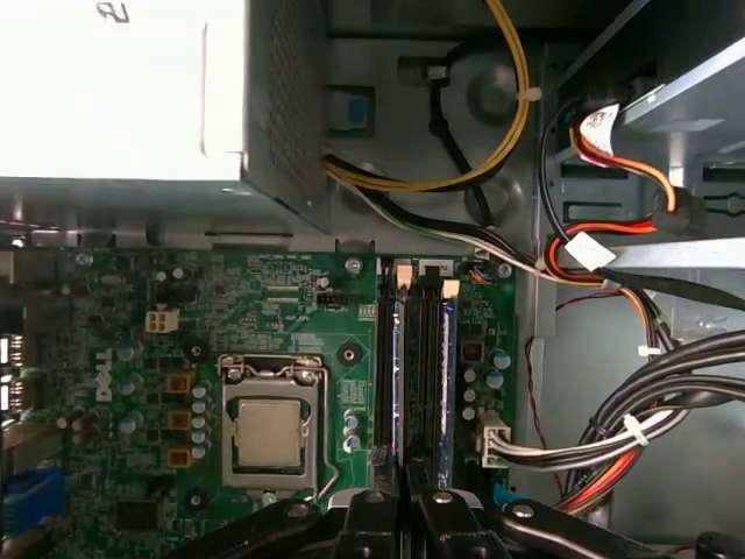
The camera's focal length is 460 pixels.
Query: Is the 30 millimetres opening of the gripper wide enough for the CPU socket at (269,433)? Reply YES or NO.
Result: NO
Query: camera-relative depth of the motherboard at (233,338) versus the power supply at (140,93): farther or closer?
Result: farther
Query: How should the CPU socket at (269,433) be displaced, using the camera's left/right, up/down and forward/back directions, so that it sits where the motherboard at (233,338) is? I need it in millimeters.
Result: left: 19 / up: 45 / forward: 5
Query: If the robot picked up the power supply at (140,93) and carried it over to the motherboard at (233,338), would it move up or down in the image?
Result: down
